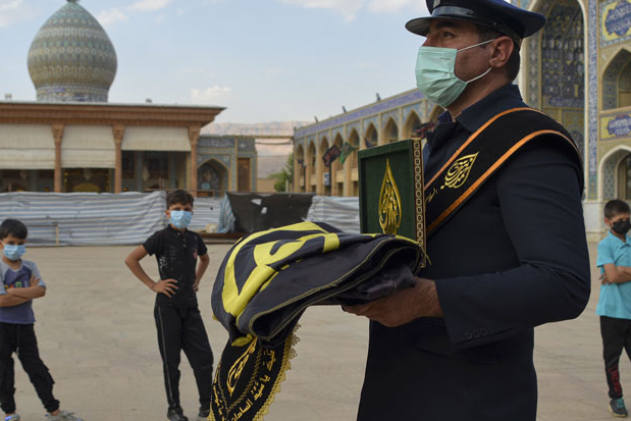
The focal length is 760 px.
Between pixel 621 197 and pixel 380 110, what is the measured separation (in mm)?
13386

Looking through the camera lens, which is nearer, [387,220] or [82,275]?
[387,220]

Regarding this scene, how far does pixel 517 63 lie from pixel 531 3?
2573 cm

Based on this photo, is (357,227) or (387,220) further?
(357,227)

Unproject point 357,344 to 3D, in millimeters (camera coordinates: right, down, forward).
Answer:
(376, 1209, 6889)

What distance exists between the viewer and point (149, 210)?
21.0m

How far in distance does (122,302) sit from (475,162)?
8.42 meters

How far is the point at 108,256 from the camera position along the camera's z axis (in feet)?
54.1

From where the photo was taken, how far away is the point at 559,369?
230 inches

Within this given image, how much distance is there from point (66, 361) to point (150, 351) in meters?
0.76

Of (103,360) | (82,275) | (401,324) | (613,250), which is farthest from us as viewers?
(82,275)

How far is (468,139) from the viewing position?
5.20 ft

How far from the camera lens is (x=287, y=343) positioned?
4.98ft

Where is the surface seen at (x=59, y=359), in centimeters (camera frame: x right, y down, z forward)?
(-209, 121, 606)

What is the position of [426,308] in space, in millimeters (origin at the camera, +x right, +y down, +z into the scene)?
(201, 178, 1395)

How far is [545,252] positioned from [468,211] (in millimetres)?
188

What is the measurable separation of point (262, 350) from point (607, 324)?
372 centimetres

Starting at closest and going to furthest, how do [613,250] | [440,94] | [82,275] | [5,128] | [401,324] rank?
[401,324] → [440,94] → [613,250] → [82,275] → [5,128]

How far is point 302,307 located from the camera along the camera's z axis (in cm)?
132

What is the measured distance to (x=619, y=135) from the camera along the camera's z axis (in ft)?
75.1

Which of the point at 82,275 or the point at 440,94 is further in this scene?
the point at 82,275

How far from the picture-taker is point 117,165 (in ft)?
102

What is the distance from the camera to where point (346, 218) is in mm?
21510
